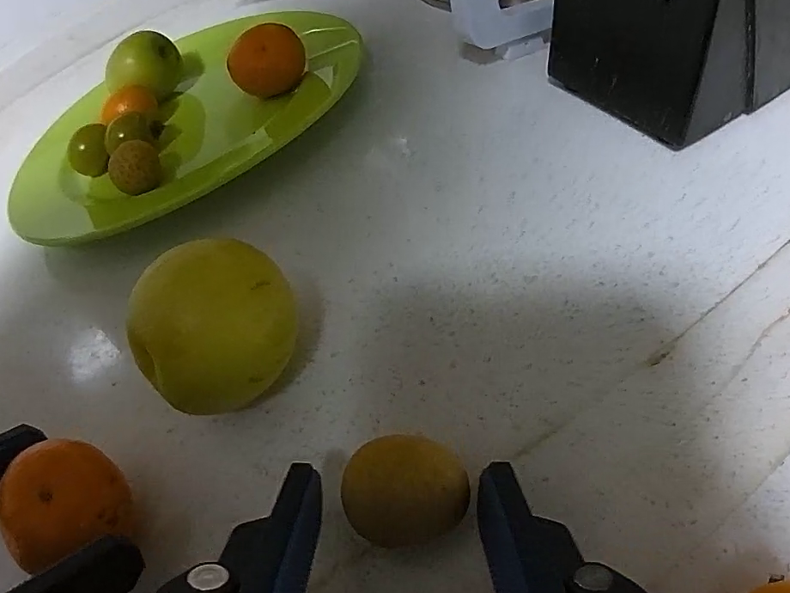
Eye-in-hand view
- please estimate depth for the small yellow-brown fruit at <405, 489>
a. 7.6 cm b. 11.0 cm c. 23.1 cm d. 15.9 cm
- b.
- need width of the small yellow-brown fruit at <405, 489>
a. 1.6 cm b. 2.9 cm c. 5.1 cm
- b.
